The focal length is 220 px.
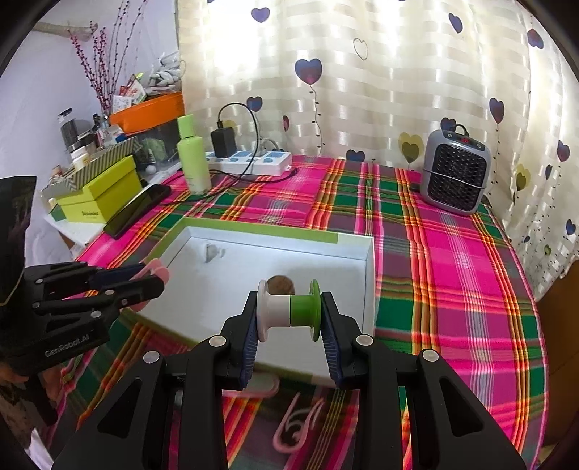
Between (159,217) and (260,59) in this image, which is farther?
(260,59)

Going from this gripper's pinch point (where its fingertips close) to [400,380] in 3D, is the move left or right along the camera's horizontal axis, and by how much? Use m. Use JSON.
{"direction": "right", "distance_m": 0.040}

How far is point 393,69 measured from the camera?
1.104 feet

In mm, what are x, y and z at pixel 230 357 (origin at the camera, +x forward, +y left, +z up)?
(73, 21, -43)

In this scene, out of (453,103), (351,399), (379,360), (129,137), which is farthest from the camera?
(129,137)

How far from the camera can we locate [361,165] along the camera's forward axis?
17.73 inches

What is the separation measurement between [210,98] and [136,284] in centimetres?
58.7

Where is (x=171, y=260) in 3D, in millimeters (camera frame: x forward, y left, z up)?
(263, 152, -23)

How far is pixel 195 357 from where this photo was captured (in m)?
0.068

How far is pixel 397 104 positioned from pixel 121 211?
64.0 cm

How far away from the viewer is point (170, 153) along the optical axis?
21.35 inches

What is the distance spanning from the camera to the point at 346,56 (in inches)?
12.93

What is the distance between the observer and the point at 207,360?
2.62 inches

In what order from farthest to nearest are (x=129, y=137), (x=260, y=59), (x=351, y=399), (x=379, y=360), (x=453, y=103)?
(x=129, y=137), (x=260, y=59), (x=453, y=103), (x=351, y=399), (x=379, y=360)

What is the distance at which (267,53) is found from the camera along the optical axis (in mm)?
396

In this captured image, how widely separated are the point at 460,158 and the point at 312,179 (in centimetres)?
27.0

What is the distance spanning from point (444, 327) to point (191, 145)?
0.443 meters

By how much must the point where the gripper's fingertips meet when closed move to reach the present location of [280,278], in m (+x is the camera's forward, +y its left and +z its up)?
(0.073, 0.008, 0.004)

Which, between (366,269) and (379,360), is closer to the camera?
(379,360)

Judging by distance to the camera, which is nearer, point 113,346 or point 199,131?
point 113,346

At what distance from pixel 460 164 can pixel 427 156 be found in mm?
60

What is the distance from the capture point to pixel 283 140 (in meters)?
0.530

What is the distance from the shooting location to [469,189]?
26.1cm

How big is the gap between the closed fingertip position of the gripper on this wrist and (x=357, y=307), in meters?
0.100

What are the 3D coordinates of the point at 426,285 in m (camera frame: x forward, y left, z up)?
(0.210, -0.154, -0.047)

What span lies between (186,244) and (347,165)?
1.184 ft

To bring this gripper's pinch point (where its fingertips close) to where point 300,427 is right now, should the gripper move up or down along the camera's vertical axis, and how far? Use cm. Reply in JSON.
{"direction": "down", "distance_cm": 9.2}
